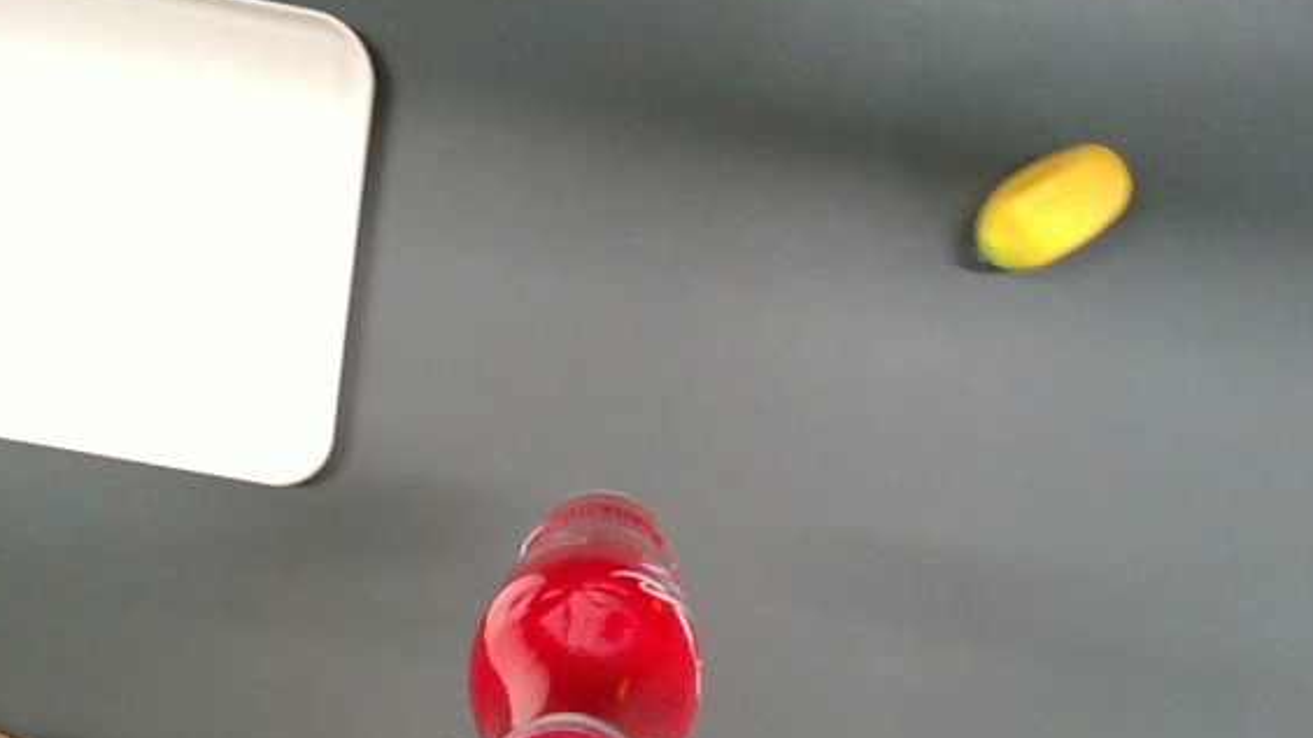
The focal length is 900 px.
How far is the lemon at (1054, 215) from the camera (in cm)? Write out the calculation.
Real size ≈ 5.6 cm
Endpoints: (1029, 164), (1072, 252)
Size in the image = sqrt((1072 - 1029)^2 + (252 - 164)^2) = 98 px
Depth = focal length * real size / size in the image = 900 * 5.6 / 98 = 51.4 cm
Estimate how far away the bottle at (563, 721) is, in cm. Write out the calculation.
Real size ≈ 4.4 cm
Endpoints: (476, 719), (690, 724)
Size in the image = sqrt((690 - 476)^2 + (724 - 719)^2) = 214 px
Depth = focal length * real size / size in the image = 900 * 4.4 / 214 = 18.5 cm
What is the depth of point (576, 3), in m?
0.494
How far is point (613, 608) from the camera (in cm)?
18.7
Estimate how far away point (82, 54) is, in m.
0.494
